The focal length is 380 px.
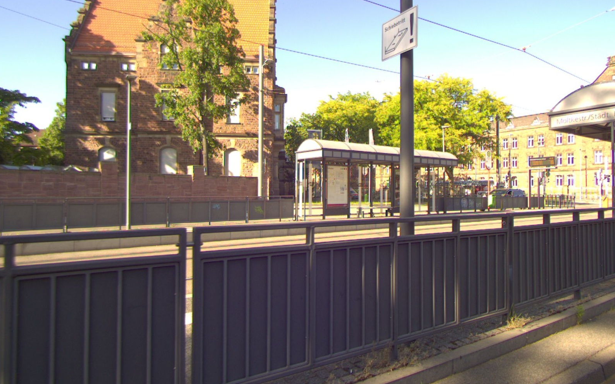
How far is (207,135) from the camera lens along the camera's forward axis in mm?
28121

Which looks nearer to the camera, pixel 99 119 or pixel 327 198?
pixel 327 198

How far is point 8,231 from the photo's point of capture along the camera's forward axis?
10088 mm

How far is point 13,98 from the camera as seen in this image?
26035mm

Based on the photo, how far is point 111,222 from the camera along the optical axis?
12.0 meters

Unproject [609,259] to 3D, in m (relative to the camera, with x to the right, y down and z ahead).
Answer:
(3.94, 0.85, 4.96)

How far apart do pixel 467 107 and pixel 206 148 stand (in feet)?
83.3

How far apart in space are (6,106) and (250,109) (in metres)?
16.9

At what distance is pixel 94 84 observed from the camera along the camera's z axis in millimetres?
32623

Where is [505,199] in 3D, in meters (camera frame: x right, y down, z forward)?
(12.90, 0.47, 24.78)

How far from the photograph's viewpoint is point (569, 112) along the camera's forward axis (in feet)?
23.9

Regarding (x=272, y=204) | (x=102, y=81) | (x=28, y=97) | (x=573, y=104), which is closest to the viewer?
(x=573, y=104)

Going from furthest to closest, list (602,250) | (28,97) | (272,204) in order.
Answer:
(28,97), (272,204), (602,250)

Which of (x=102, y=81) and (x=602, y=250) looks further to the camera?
(x=102, y=81)

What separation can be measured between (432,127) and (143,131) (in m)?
26.0

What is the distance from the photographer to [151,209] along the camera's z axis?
12517 mm

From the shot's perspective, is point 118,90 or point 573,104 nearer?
point 573,104

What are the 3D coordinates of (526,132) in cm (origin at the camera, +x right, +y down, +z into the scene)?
(4364, -1140, 7529)

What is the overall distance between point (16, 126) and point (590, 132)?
97.6 feet

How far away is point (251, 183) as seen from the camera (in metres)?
25.6

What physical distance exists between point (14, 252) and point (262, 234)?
6157mm

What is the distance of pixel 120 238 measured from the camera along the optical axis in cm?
989

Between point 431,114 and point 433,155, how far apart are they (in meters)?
21.6
